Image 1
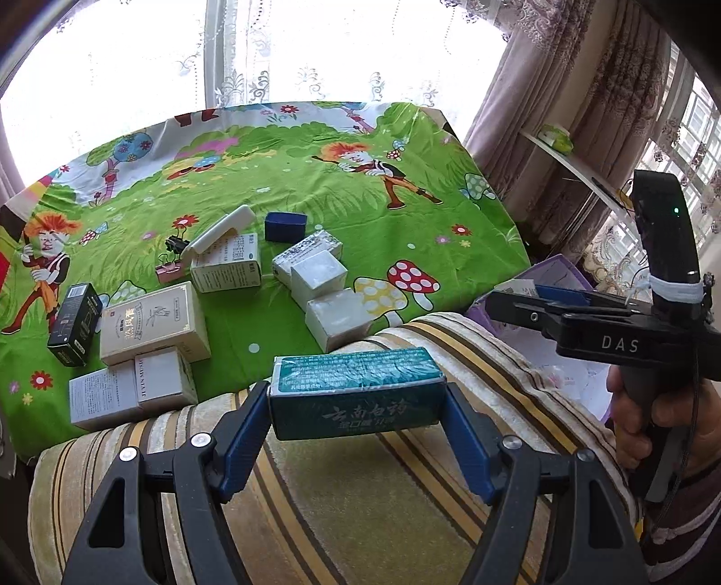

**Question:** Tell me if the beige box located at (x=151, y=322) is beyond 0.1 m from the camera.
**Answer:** Yes.

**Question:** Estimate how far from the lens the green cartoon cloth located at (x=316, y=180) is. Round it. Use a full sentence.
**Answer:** The green cartoon cloth located at (x=316, y=180) appears at a camera distance of 0.41 m.

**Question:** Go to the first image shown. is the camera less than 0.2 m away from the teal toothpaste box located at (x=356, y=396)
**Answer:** Yes.

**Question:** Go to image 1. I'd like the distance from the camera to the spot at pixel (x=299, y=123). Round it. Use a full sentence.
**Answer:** Seen from the camera, the spot at pixel (x=299, y=123) lies at a depth of 0.53 m.

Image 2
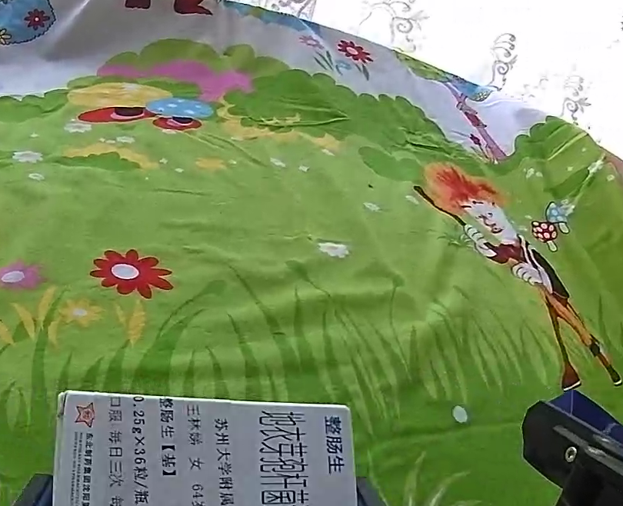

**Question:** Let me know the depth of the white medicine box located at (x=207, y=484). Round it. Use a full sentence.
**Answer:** The white medicine box located at (x=207, y=484) sits 0.09 m from the camera.

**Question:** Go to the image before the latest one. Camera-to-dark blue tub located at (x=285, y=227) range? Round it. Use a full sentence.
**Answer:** The camera's distance to the dark blue tub located at (x=285, y=227) comes out to 0.30 m.

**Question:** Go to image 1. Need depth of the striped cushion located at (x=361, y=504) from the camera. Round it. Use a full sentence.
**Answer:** The striped cushion located at (x=361, y=504) lies at roughly 0.10 m from the camera.

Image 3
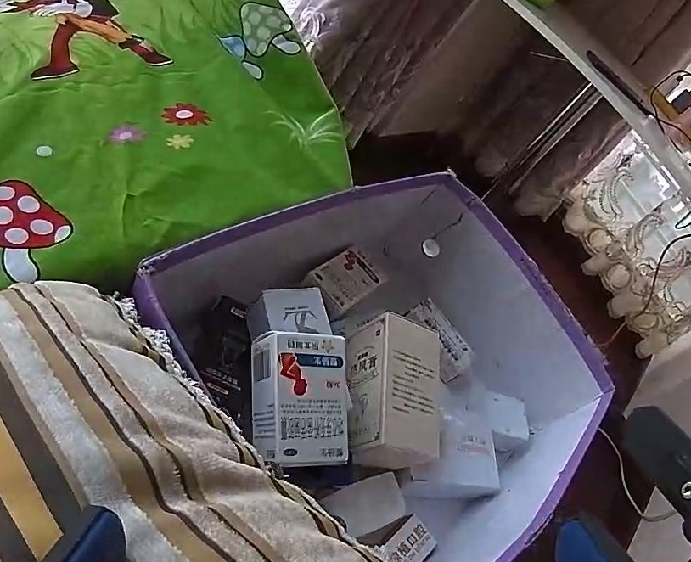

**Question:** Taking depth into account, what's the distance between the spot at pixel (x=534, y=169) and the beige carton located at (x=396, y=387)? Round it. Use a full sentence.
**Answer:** A straight line from the spot at pixel (x=534, y=169) to the beige carton located at (x=396, y=387) would be 1.49 m long.

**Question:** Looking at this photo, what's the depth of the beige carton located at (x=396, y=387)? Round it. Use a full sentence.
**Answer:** The beige carton located at (x=396, y=387) sits 0.33 m from the camera.

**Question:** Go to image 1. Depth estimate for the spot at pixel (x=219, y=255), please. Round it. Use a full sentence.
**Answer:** In camera coordinates, the spot at pixel (x=219, y=255) has a depth of 0.24 m.

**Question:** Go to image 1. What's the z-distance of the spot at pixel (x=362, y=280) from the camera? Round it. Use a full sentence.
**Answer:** From the lens, the spot at pixel (x=362, y=280) is about 0.30 m away.

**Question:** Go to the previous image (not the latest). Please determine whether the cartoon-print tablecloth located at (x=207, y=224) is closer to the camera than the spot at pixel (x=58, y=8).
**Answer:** Yes.

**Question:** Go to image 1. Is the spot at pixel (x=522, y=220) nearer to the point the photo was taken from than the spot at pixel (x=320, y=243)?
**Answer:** No.

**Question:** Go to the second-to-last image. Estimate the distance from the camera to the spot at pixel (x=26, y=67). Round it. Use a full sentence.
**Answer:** In camera coordinates, the spot at pixel (x=26, y=67) has a depth of 0.37 m.

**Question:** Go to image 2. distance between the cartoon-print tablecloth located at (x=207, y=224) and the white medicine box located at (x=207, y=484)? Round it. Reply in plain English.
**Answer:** Straight-line distance, the cartoon-print tablecloth located at (x=207, y=224) to the white medicine box located at (x=207, y=484): 0.21 m.

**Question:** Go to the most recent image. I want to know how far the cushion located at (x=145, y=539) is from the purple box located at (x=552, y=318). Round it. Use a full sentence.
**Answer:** From the cushion located at (x=145, y=539) to the purple box located at (x=552, y=318) it is 0.40 m.

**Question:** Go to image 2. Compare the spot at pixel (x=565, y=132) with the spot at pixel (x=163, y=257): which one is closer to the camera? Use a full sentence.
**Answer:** Comparing how far the spot at pixel (x=565, y=132) and the spot at pixel (x=163, y=257) are from the camera, the nearer is the spot at pixel (x=163, y=257).

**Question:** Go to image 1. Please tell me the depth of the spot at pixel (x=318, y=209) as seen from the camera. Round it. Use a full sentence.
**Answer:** The distance from the camera to the spot at pixel (x=318, y=209) is 0.36 m.

